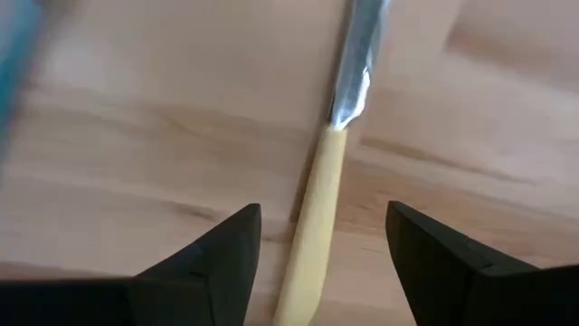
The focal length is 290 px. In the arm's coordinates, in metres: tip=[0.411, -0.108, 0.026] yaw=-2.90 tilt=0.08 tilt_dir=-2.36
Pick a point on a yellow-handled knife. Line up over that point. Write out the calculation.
Yellow-handled knife: at (312, 226)
Where the gripper would land: (314, 189)
Gap right in the image ≈ -0.001 m
Gap up in the image ≈ -0.019 m
Image right, in the arm's axes = (cos(yaw), sin(yaw)) = (cos(-2.90), sin(-2.90)) = (-0.971, -0.239)
Image up, in the arm's axes = (-sin(yaw), cos(yaw)) = (0.239, -0.971)
Move = gap right × image right + gap up × image up = -0.001 × (-0.971, -0.239) + (-0.019) × (0.239, -0.971) = (-0.004, 0.019) m
New position = tip + move = (0.411, -0.108) + (-0.004, 0.019) = (0.407, -0.089) m
Length of the move = √((-0.004)² + 0.019²) = 0.019 m
Lined up already (within 0.02 m)? 0.019 < 0.02, so yes
